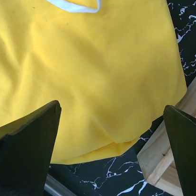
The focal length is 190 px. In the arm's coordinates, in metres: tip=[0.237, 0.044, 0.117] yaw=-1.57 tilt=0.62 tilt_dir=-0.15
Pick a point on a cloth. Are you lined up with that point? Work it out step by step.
Cloth: at (77, 73)
Where the gripper would land if lowered vertically: (104, 88)
Error right in the image ≈ -0.030 m
Error up in the image ≈ 0.015 m
Image right, in the arm's axes = (cos(yaw), sin(yaw)) = (cos(-1.57), sin(-1.57)) = (0.001, -1.000)
Image up, in the arm's axes = (-sin(yaw), cos(yaw)) = (1.000, 0.001)
Move = error right · image right + error up · image up = -0.030 · (0.001, -1.000) + 0.015 · (1.000, 0.001) = (0.015, 0.030) m
New position = tip + move = (0.237, 0.044) + (0.015, 0.030) = (0.252, 0.074) m
Distance to move = √(0.015² + 0.030²) = 0.034 m
Lined up (within 0.02 m)? 0.034 ≥ 0.02, so no
